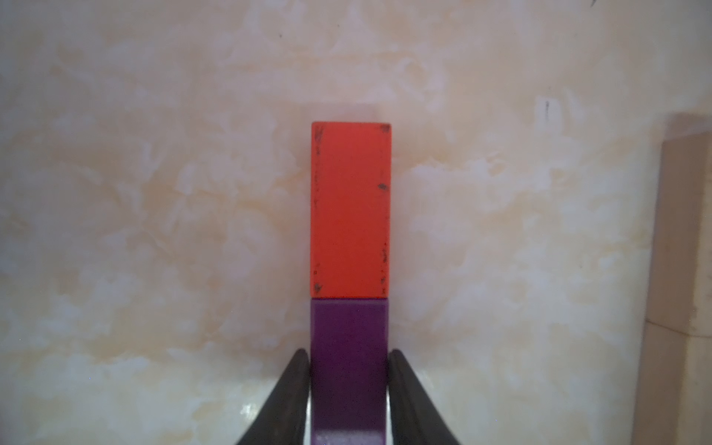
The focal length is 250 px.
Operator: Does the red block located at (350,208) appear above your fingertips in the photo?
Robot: yes
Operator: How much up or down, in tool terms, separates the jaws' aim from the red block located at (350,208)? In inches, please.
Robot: 2.0 inches up
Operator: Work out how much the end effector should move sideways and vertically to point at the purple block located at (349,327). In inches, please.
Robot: 0.0 inches right, 0.6 inches up
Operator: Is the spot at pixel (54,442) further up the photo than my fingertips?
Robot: no
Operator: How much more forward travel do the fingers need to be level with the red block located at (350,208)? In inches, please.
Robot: 0.8 inches
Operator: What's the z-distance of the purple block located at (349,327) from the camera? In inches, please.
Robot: 3.5 inches
